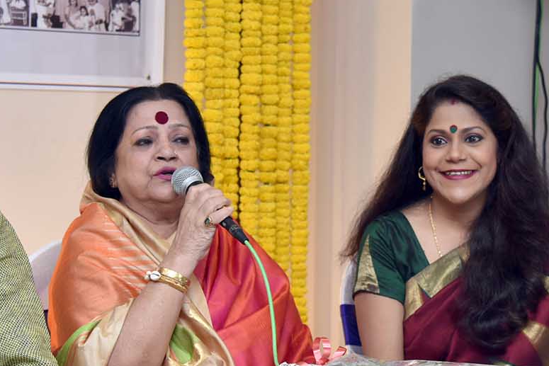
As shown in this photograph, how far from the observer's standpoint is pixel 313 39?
409cm

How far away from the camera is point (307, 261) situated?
13.0ft

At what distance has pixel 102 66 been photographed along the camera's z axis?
3.80m

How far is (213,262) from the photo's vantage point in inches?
105

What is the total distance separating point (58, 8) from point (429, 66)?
114 centimetres

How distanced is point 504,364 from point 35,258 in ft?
3.55

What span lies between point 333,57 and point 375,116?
329 mm

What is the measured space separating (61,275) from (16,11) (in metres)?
1.31

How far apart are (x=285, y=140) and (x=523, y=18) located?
0.85 meters

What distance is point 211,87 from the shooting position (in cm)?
350

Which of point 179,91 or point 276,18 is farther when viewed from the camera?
point 276,18

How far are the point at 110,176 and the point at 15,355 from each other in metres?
0.54

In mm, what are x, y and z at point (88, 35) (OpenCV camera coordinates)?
(-569, -453, 3780)

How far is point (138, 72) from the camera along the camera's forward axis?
3.84 m

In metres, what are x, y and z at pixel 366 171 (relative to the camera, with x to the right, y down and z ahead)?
(0.29, -0.04, 3.80)

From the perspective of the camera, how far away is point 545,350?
8.75 feet

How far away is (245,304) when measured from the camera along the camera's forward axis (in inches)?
104

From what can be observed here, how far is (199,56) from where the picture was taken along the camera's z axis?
3.48 meters

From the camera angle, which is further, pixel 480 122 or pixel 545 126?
pixel 545 126

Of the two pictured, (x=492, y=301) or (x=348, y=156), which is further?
(x=348, y=156)

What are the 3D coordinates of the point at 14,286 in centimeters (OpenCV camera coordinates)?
(-50, 20, 240)
